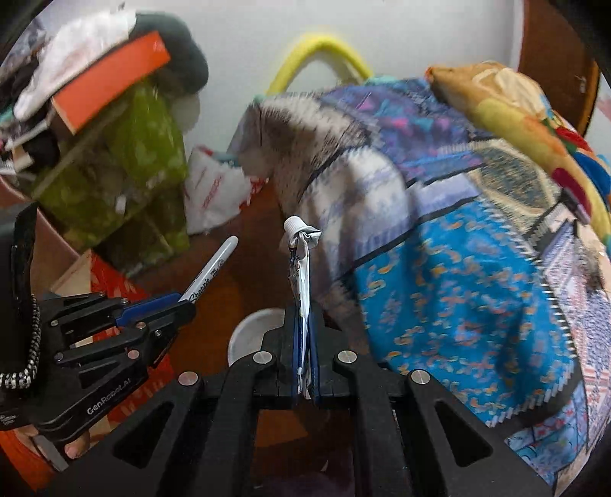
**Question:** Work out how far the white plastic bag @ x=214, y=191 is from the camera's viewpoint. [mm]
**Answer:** The camera is 764 mm from the white plastic bag @ x=214, y=191.

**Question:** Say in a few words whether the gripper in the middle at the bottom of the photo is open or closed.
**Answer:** Closed or nearly closed.

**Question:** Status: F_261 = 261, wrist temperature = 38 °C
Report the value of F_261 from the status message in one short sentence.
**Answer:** The value of F_261 is 261.

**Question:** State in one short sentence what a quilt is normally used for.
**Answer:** A quilt is normally used to cover a bed and keep a person warm.

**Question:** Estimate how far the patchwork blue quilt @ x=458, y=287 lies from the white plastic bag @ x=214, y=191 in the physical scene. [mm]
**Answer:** The distance is about 772 mm.

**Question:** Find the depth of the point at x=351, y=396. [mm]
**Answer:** 64 mm, roughly.

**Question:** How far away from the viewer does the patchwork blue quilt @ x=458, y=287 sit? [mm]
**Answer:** Looks like 184 mm.

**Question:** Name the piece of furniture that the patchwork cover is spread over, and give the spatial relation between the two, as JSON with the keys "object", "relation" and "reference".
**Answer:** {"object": "patchwork cover", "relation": "on", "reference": "bed"}

